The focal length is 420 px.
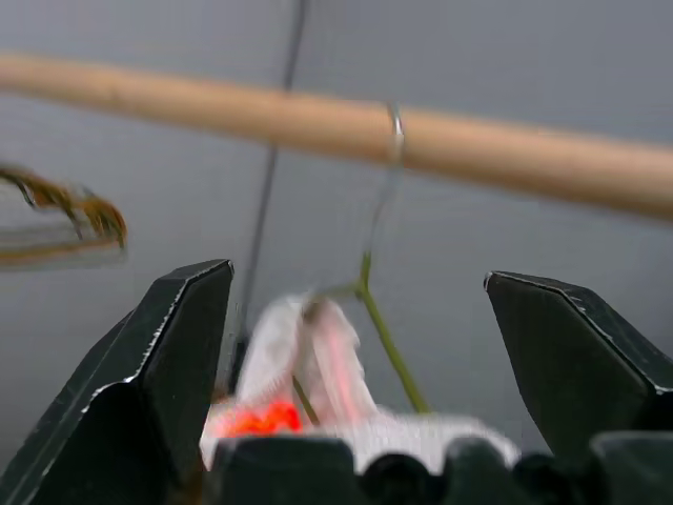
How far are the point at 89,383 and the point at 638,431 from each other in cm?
8.0

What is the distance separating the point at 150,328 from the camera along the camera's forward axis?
6.6 cm

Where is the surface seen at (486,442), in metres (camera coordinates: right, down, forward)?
(0.022, 0.027, 0.058)

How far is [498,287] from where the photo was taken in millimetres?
102

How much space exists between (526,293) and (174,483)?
3.02 inches

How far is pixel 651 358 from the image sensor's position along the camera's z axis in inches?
2.47

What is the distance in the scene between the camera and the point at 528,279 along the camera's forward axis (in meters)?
0.091

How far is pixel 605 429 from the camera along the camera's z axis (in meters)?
0.066

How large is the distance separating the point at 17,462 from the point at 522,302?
9.1cm

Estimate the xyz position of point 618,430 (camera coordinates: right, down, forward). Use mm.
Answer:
(44, 27, 64)

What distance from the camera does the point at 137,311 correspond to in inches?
2.74

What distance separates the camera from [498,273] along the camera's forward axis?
0.339ft

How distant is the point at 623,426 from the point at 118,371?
0.076m

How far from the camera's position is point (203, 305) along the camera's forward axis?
0.266 ft

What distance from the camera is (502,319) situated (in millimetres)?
100

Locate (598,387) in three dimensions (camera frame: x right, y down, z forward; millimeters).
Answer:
(44, 22, 67)

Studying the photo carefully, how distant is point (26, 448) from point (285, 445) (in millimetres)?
33
